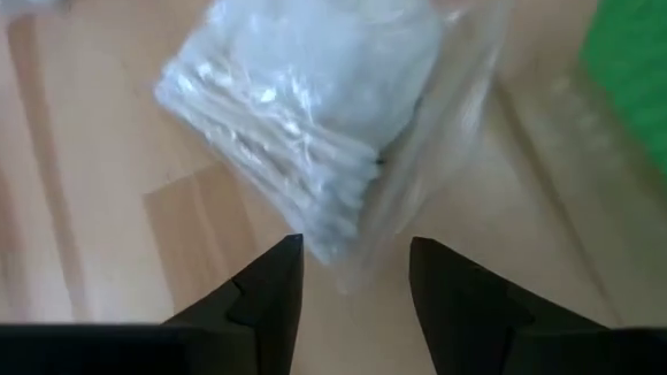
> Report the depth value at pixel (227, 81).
Roughly 116 mm
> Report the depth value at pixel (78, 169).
Roughly 147 mm
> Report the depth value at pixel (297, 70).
Roughly 105 mm
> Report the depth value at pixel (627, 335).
Roughly 40 mm
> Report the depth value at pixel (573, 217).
Roughly 112 mm
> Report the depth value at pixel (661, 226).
Roughly 108 mm
